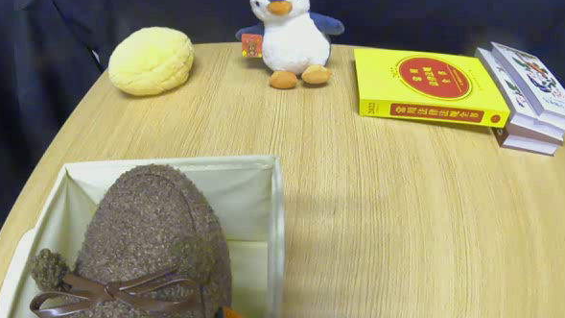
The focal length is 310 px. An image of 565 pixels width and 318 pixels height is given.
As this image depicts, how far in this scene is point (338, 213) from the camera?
38.6cm

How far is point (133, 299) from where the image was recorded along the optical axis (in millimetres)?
100

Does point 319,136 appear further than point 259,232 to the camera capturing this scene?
Yes

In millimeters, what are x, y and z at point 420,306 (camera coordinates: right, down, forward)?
(173, 185, 304)

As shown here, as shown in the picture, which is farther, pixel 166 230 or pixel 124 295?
pixel 166 230

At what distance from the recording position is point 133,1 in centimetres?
72.8

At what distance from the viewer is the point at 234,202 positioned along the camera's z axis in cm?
26.9

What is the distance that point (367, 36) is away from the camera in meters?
0.694

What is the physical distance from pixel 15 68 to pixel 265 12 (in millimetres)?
778

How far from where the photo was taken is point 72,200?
0.240m

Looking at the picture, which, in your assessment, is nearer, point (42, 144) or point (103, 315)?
point (103, 315)

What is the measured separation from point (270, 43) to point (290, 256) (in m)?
0.398

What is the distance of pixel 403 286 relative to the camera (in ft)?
1.055

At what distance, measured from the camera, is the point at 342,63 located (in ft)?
1.974

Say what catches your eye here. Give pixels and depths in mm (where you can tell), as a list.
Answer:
- brown shoe (148, 258): 121 mm
- thin brown bow (114, 293): 100 mm
- open storage box (268, 210)
- wooden table (427, 249): 351 mm

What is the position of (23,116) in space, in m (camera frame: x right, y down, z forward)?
(-0.790, -0.178, 0.734)

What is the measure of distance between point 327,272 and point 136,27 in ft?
3.006

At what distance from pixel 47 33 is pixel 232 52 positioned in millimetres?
625
